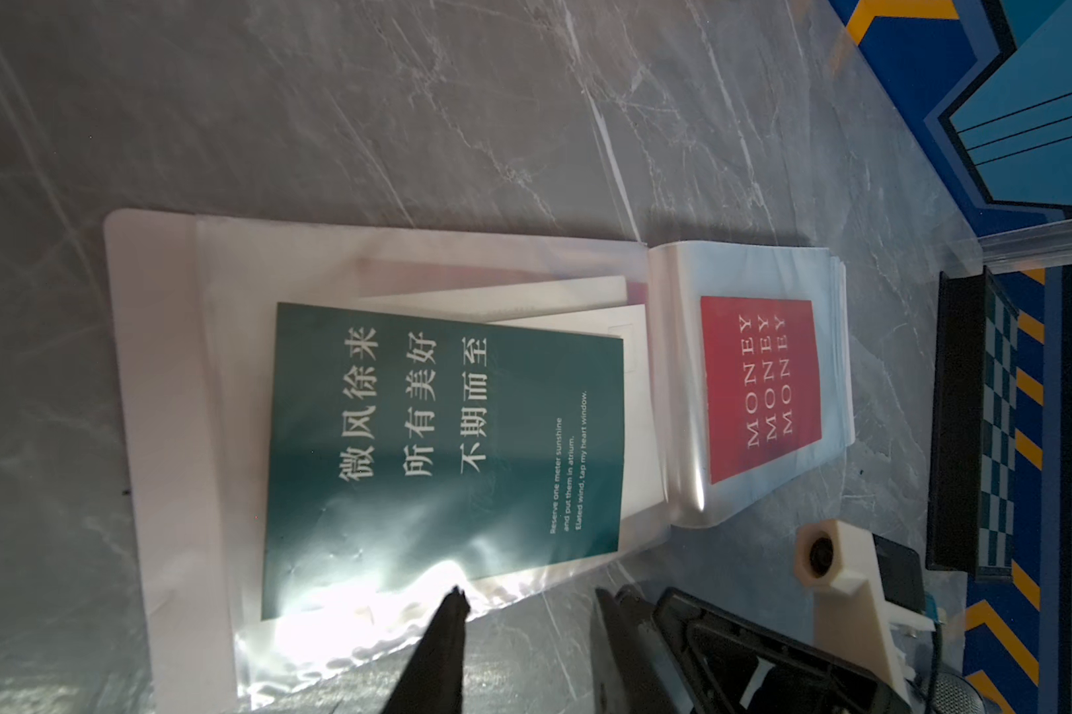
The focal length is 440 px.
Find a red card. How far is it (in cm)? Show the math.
Pixel: (758, 332)
Edge pixels: (757, 298), (766, 462)
Apparent size = sqrt((766 - 757)^2 + (462 - 298)^2) = 164 px
Actual size ≈ 9.5 cm
Depth = focal length * actual size / apparent size = 440 * 9.5 / 164 = 25.5 cm
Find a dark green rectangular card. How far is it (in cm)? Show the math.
Pixel: (449, 431)
Edge pixels: (270, 460), (622, 478)
Apparent size = sqrt((622 - 270)^2 + (478 - 460)^2) = 352 px
Actual size ≈ 13.9 cm
Depth = focal length * actual size / apparent size = 440 * 13.9 / 352 = 17.4 cm
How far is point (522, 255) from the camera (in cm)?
18.6
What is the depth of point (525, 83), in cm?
20.3
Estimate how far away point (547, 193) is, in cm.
20.8
